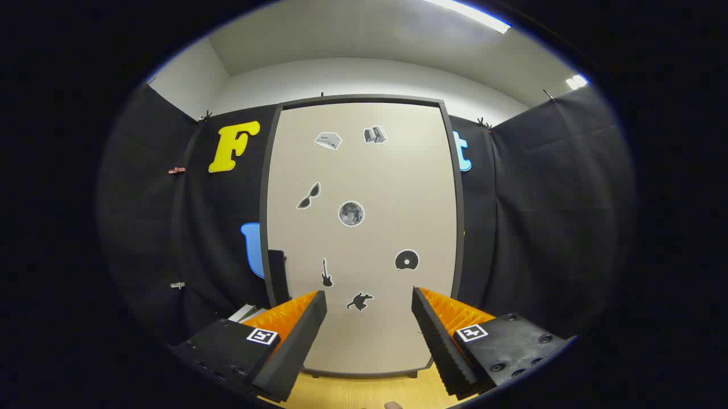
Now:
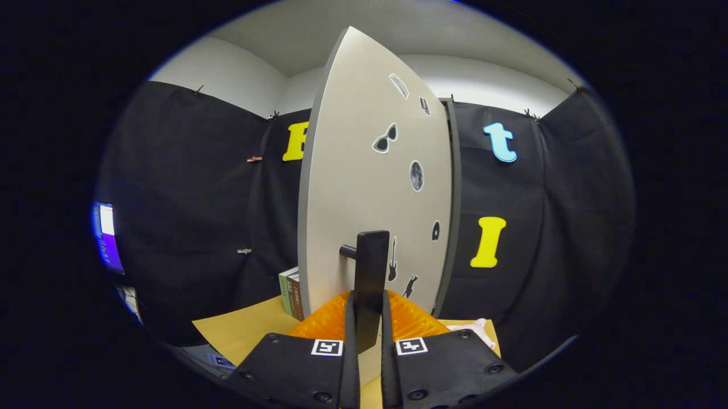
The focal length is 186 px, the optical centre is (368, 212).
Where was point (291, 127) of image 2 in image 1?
[222, 130]
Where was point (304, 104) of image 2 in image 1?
[241, 105]
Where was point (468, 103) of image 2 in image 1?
hidden
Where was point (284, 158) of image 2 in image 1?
[210, 169]
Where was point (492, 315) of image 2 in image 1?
hidden
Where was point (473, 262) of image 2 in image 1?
hidden
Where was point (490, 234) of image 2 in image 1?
hidden
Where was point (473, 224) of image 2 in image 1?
hidden
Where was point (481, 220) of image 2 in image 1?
hidden
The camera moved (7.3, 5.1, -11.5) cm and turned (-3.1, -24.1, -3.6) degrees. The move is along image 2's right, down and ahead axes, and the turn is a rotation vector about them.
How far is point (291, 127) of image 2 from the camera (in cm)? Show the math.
Same point in image 1: (222, 130)
Lens distortion: too large to triangulate
Depth by eye: about 98.0 cm
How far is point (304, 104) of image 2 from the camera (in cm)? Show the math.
Same point in image 1: (241, 105)
Lens distortion: too large to triangulate
Depth by eye: about 99.7 cm
